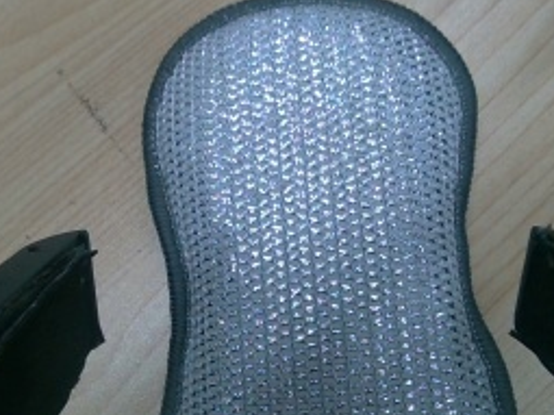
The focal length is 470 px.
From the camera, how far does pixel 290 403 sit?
0.412 ft

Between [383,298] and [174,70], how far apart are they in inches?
3.57

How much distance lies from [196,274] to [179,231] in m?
0.014

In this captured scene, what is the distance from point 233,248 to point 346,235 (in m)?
0.032

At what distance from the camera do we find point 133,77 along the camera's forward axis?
0.160 metres

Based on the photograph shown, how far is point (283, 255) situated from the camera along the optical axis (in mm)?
132

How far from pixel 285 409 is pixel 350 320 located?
3.0 cm

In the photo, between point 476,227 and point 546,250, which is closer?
point 546,250

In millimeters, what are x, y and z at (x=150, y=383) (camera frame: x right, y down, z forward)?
(-40, 55, 145)

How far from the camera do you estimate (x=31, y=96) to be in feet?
0.529

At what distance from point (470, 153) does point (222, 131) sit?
0.073 meters

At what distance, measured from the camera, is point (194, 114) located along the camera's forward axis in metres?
0.139

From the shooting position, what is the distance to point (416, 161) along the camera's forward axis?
0.449 ft

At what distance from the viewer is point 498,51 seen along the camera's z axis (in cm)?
15.3

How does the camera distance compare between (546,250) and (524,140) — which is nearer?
(546,250)

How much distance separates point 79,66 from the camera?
162 millimetres

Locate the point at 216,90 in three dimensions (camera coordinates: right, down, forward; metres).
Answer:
(-0.018, -0.034, 0.139)

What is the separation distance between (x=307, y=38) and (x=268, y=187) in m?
0.047

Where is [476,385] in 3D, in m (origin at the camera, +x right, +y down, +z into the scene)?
(0.053, 0.047, 0.126)

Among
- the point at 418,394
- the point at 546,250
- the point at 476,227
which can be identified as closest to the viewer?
the point at 546,250

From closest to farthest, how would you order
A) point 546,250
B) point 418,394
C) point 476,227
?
point 546,250, point 418,394, point 476,227

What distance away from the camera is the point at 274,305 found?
0.425 feet
